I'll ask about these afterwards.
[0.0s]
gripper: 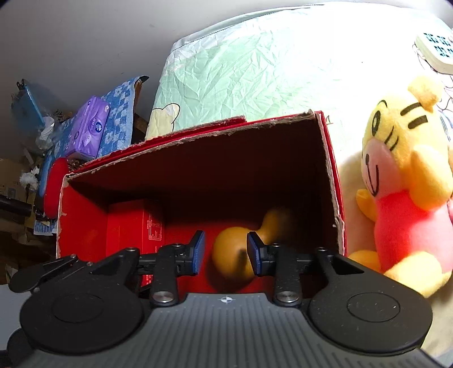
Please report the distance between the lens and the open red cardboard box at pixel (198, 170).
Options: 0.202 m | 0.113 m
0.202 m
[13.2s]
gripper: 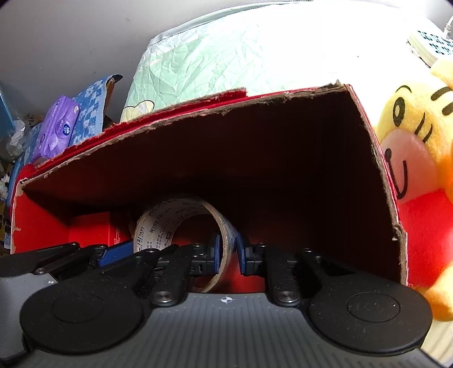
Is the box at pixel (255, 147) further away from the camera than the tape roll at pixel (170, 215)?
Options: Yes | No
No
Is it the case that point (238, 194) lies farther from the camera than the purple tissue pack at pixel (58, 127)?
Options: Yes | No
No
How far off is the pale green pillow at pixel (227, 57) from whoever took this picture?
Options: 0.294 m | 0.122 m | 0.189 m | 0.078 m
0.294 m
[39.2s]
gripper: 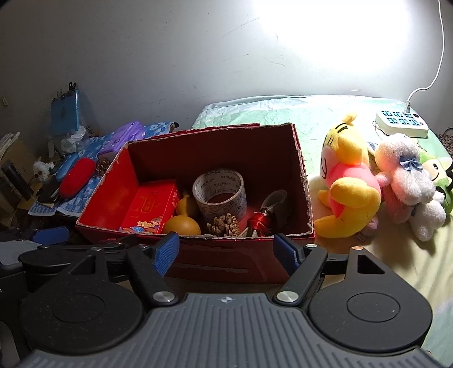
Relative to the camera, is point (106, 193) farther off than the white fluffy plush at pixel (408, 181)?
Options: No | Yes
Yes
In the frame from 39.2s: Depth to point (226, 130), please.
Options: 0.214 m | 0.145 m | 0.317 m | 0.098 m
0.317 m
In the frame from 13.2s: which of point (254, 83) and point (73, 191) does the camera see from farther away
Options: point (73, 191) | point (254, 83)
point (254, 83)
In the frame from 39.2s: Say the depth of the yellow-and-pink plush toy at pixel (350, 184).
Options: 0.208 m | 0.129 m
0.208 m
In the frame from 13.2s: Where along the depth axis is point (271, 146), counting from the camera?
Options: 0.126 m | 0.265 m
0.126 m
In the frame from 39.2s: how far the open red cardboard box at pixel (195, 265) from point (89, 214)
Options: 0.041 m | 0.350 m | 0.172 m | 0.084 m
0.172 m
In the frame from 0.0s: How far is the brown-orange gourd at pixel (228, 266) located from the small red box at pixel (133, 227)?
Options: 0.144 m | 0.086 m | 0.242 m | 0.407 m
0.144 m
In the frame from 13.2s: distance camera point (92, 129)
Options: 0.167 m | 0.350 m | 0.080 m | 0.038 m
0.350 m
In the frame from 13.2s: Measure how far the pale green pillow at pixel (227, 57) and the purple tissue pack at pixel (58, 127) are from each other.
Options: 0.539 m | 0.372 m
0.372 m
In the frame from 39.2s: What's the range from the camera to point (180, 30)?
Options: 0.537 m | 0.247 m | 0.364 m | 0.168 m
0.537 m
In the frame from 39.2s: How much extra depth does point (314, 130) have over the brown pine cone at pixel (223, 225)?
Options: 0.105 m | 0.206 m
0.206 m
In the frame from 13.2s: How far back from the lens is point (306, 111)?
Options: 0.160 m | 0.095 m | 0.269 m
0.095 m
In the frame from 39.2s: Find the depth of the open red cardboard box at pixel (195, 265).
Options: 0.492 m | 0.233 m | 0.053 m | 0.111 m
0.233 m
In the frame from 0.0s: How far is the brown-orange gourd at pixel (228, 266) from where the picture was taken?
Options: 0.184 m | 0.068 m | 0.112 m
0.184 m
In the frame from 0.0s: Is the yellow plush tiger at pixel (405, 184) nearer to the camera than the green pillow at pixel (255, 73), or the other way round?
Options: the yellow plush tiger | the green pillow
the yellow plush tiger
